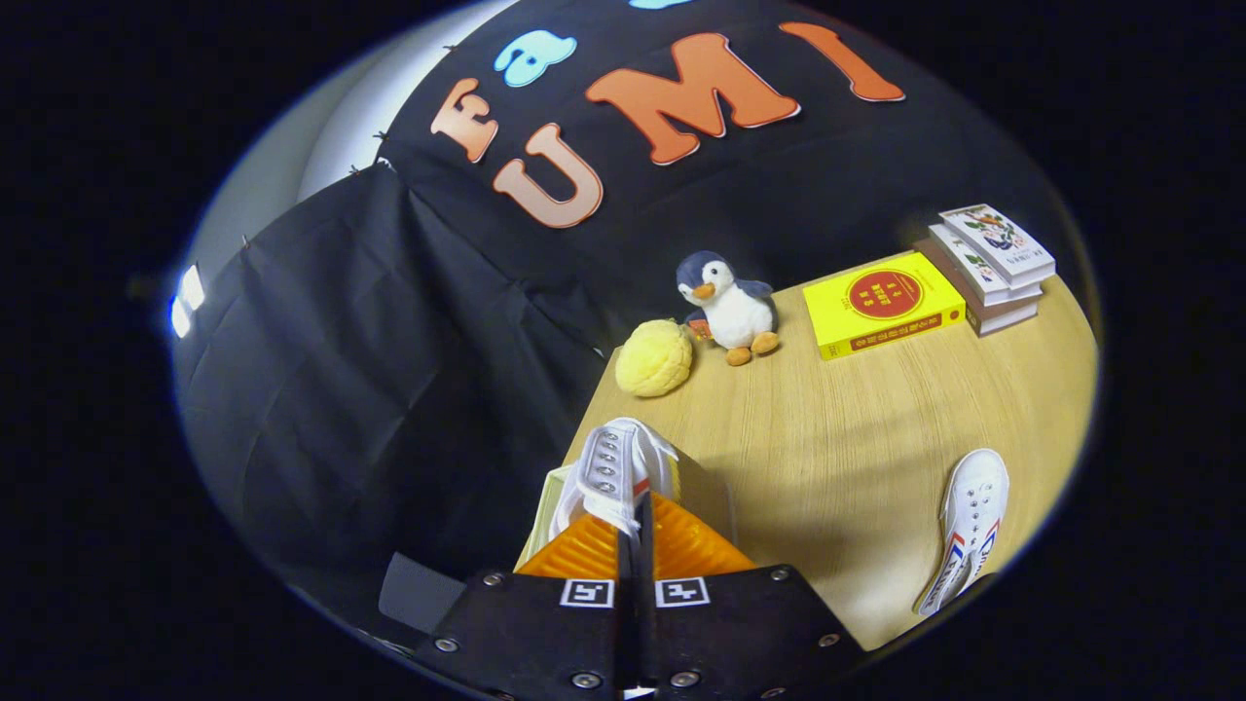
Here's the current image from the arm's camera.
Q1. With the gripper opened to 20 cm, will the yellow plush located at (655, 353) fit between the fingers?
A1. yes

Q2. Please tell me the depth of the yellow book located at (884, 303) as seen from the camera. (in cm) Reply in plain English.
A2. In this image, the depth of the yellow book located at (884, 303) is roughly 38.4 cm.

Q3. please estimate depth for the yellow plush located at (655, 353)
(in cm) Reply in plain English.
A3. The yellow plush located at (655, 353) sits 58.9 cm from the camera.

